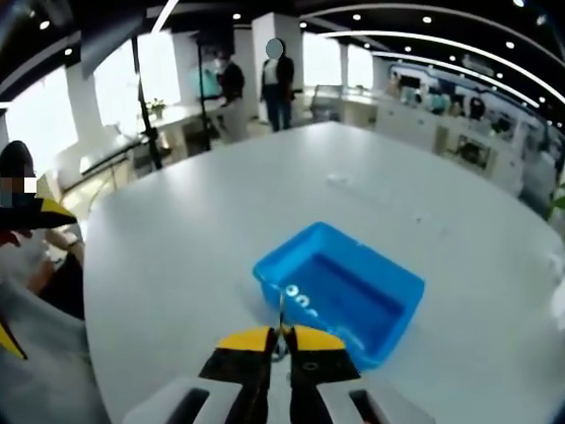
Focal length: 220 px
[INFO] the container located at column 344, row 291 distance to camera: 26.4 cm
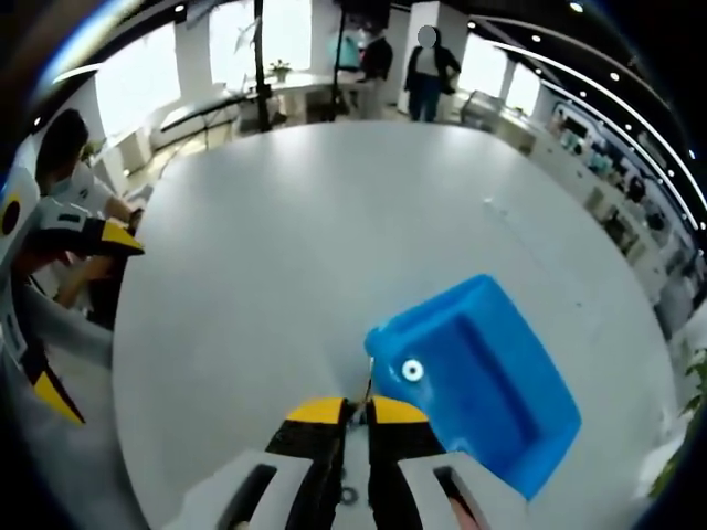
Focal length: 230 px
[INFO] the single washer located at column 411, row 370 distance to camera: 18.0 cm
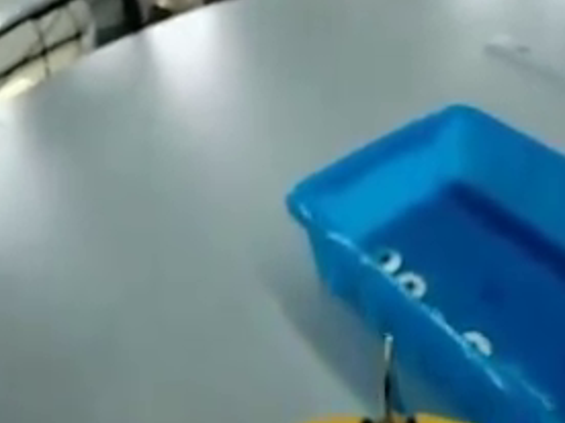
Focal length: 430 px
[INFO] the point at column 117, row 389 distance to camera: 20.3 cm
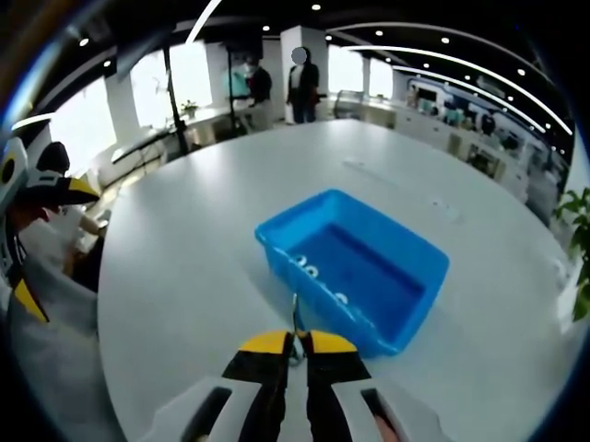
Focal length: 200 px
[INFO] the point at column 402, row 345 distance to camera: 10.7 cm
